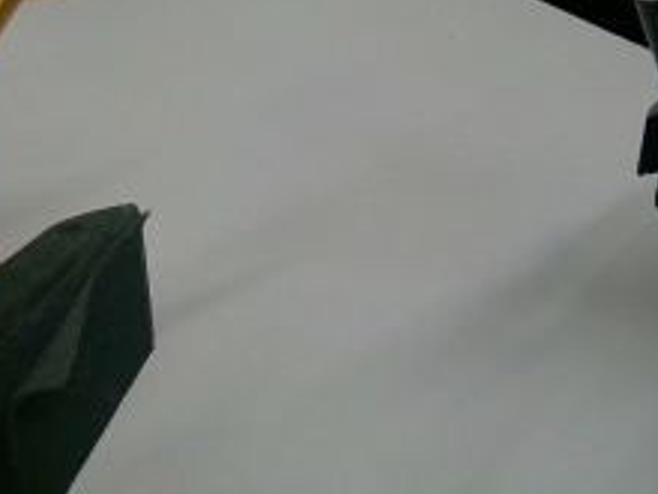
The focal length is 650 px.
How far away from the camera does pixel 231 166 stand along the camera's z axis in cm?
30.1

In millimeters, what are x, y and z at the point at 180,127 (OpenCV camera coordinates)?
(-72, -59, 318)

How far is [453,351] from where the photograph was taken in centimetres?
23.8

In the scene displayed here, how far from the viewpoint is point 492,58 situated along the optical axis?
41.8 cm

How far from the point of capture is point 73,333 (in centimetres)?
7.2

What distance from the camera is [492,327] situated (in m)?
0.249

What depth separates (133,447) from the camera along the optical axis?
0.198 m

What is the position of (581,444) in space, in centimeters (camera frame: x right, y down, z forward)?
(8.5, 6.6, 21.7)

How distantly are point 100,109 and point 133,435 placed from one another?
0.180 meters

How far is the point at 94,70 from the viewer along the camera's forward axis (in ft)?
1.131

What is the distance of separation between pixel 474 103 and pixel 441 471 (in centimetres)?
23.2

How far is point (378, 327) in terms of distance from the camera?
0.242 metres

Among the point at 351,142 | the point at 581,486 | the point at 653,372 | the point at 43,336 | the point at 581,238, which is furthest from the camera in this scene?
the point at 351,142

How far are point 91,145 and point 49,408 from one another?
0.251m

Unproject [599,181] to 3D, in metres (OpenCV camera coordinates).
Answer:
(0.142, -0.034, 0.330)

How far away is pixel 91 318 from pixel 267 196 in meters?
0.215

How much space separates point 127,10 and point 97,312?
0.368m

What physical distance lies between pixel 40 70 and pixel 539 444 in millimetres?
295

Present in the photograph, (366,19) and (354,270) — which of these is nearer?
(354,270)

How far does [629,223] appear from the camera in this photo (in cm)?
30.9

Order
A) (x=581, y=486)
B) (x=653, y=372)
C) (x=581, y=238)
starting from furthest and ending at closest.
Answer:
(x=581, y=238), (x=653, y=372), (x=581, y=486)

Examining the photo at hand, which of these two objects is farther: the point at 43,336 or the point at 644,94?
the point at 644,94

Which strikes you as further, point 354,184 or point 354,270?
point 354,184
